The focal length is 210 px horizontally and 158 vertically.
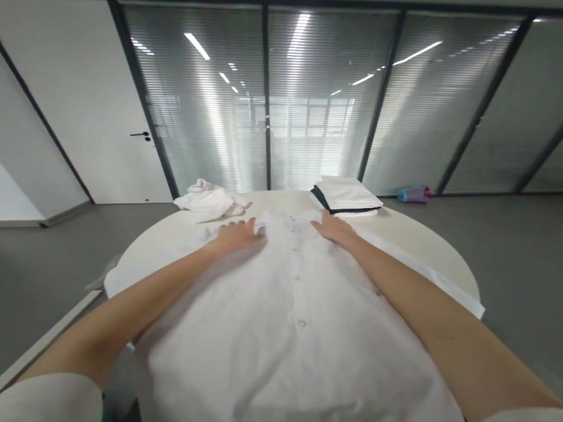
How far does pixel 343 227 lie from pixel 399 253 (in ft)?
0.449

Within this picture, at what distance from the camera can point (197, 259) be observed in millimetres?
366

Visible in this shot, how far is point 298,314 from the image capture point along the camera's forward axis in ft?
1.090

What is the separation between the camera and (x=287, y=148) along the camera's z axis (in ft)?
18.198

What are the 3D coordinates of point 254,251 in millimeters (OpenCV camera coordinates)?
(-62, 118, 468)

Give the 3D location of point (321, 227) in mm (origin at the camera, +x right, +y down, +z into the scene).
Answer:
(97, 53, 517)

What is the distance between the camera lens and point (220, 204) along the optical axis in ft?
2.078

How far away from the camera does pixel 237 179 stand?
18.292 ft

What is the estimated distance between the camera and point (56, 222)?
228.2 cm

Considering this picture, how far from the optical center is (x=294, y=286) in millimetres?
381

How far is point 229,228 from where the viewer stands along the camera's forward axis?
45.4 centimetres

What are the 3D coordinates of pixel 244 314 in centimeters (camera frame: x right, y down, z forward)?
(-5.6, 20.5, 32.2)

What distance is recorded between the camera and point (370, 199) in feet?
2.105

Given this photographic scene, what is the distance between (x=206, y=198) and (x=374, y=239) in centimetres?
50.0
